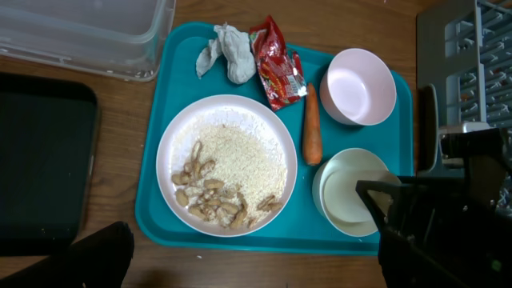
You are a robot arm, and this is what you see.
[INFO] hand lateral shift for the red wrapper at [282, 77]: Right: 0.04 m
[INFO] left or right from the fingertips to the white bowl at [358, 89]: Right
[INFO] the white plate at [221, 109] horizontal side vs hand: Left
[INFO] forward end effector travel left to the red wrapper at [282, 77]: 0.31 m
[INFO] forward reach from the fingertips to the white bowl at [358, 89]: 0.35 m
[INFO] forward reach from the fingertips to the white plate at [221, 109]: 0.27 m
